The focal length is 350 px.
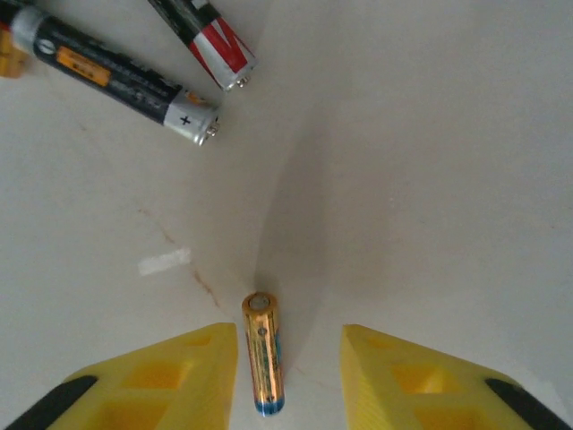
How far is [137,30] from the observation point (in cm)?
7.6

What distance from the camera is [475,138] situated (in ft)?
0.279

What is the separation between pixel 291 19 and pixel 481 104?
4.8 cm

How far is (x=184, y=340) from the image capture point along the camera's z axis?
0.260 feet

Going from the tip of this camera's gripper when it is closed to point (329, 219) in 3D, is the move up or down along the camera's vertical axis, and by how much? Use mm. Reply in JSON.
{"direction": "up", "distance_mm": 32}

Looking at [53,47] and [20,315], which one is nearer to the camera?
[53,47]

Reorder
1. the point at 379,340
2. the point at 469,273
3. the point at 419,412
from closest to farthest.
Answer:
the point at 419,412 < the point at 379,340 < the point at 469,273

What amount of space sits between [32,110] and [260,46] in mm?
57

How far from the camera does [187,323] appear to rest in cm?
10.9

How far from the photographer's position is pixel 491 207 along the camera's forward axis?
0.093m

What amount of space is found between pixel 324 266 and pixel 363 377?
3.7 centimetres

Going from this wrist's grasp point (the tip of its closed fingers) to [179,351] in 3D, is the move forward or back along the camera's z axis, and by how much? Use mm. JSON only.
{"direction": "back", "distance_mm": 20}

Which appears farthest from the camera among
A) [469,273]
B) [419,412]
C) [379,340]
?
[469,273]

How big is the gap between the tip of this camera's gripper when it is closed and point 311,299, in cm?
1.5

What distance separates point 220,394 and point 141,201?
0.170 ft

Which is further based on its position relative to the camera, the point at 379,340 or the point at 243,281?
the point at 243,281

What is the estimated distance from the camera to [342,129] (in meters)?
0.085

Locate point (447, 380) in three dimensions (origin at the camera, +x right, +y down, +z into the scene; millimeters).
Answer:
(30, 31, 65)

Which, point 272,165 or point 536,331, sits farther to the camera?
point 536,331

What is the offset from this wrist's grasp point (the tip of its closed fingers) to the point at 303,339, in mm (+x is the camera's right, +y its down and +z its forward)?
(4, 6, 18)

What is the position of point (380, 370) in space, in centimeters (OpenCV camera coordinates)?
(1.8, 3.0, 6.7)

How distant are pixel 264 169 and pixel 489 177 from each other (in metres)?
0.057

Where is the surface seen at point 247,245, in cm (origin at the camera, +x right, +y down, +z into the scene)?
(-1.0, 0.8, 9.8)

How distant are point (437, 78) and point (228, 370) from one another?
0.082 metres

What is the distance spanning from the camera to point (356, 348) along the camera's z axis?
76mm

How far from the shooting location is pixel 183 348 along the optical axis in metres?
0.075

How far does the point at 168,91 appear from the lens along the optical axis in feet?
0.247
